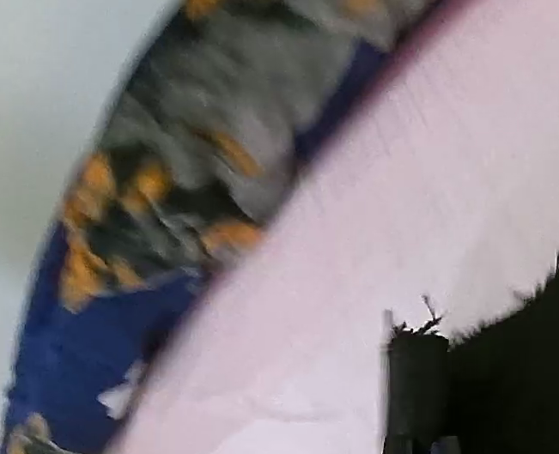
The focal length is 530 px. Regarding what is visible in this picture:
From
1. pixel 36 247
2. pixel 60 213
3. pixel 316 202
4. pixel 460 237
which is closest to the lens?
pixel 460 237

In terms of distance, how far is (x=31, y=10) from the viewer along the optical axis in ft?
1.245

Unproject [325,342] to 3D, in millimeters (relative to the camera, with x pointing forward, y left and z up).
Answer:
(264, -23, -58)

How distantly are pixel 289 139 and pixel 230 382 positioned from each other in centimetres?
15.6

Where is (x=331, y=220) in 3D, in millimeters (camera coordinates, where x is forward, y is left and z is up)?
(304, -30, 4)

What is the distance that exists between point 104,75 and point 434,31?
27.0 centimetres

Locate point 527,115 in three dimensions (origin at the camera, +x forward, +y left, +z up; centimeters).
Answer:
(21.6, -10.8, 5.4)

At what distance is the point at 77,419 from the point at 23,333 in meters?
0.090

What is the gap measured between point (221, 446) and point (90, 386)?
16.3 centimetres

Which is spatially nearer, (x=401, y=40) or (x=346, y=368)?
(x=346, y=368)

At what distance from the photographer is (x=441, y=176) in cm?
24.5

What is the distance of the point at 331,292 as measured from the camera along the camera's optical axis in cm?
27.7

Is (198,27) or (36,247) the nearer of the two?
(198,27)

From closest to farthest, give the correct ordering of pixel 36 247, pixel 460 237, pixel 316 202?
pixel 460 237, pixel 316 202, pixel 36 247

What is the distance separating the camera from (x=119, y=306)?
1.235 ft

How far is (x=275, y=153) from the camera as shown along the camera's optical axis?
0.330m

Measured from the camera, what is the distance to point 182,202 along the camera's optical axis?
13.30 inches

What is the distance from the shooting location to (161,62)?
12.13 inches

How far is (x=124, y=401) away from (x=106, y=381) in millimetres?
35

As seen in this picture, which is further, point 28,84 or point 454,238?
point 28,84

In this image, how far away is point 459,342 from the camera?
0.184m

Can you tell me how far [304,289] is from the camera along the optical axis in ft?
0.984

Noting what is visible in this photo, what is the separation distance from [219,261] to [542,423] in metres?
0.275
